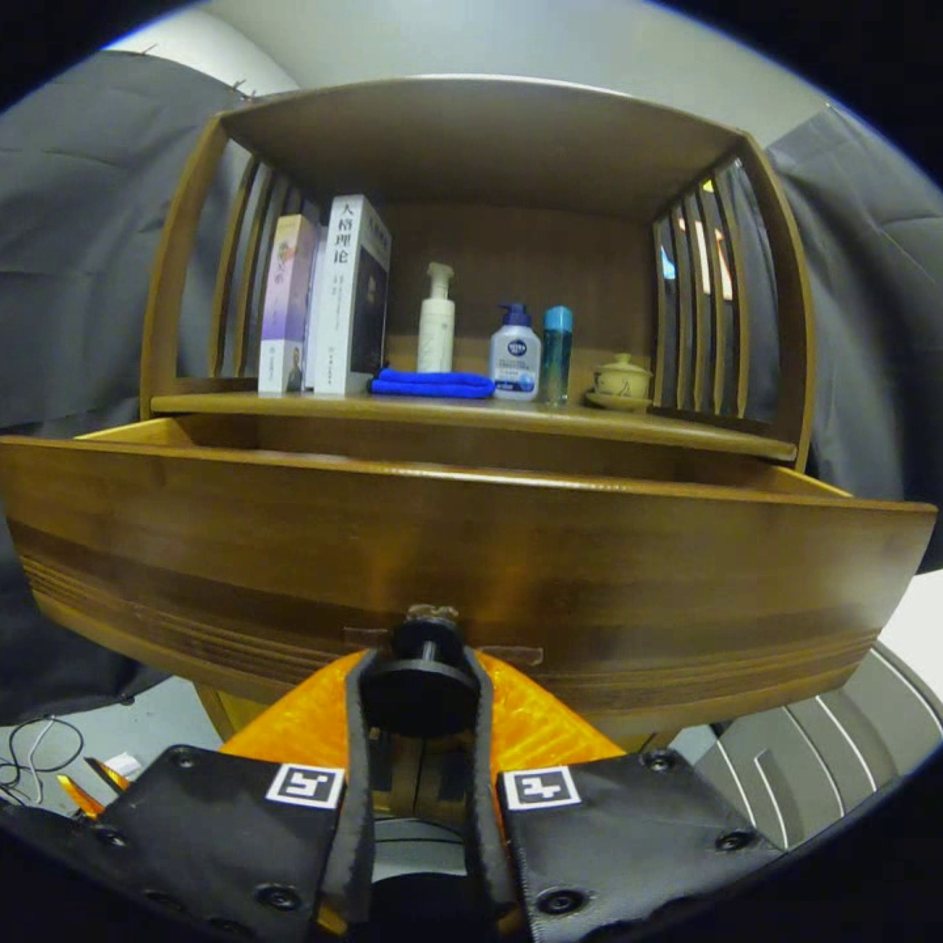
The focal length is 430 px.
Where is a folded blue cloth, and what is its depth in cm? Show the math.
Pixel: (432, 385)
Edges: (369, 381), (495, 387)
Span in the image = √((495 - 369)² + (387 - 381)²) = 126 px
Physical span ≈ 13.7 cm
Distance = focal length · physical span / span in the image = 430 · 13.7 / 126 = 46.8 cm
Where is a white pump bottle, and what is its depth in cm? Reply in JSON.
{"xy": [436, 318], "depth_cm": 48.9}
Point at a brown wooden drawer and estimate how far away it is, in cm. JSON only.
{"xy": [448, 550], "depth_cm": 12.9}
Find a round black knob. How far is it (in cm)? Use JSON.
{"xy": [422, 684], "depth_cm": 10.4}
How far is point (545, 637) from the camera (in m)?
0.14
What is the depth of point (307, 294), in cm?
42.2
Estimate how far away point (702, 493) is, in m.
0.12
